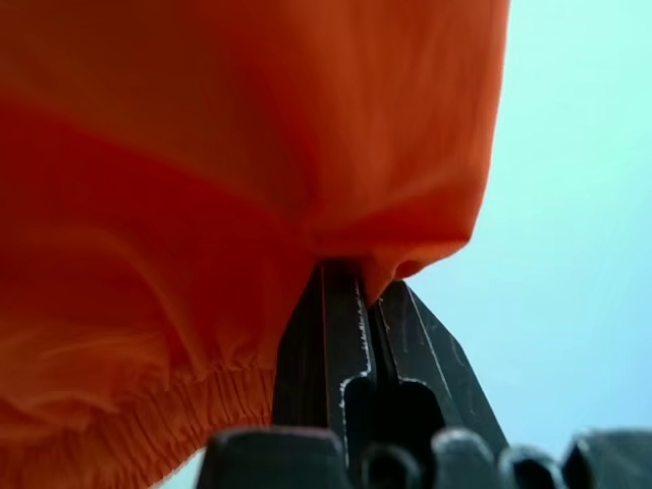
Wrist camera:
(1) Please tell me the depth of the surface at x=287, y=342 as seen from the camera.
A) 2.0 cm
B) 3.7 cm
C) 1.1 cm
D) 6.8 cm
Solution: D
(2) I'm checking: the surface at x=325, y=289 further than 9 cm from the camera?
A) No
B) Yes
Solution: A
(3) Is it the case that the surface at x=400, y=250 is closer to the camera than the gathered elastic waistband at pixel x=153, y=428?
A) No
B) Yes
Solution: B
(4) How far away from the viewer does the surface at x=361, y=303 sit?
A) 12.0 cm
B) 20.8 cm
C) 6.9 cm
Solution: C
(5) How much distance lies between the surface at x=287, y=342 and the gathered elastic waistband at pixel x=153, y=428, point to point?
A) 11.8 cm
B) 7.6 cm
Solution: B
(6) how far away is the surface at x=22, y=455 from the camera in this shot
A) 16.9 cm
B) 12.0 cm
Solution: B
